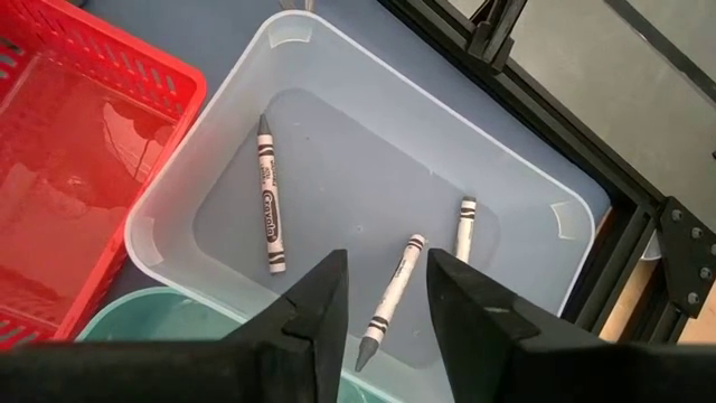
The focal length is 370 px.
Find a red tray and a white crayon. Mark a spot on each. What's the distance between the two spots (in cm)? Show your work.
Red tray: at (103, 96), depth: about 19.2 cm
White crayon: at (264, 139), depth: about 20.1 cm
Gap in the image plane: about 8.7 cm
Depth gap = 20.1 - 19.2 = 0.9 cm
Total distance = sqrt(gap in the image plane^2 + depth gap^2) = sqrt(8.7^2 + 0.9^2) = 8.7 cm
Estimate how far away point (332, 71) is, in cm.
18.4
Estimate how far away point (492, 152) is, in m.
0.173
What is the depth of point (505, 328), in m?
0.065
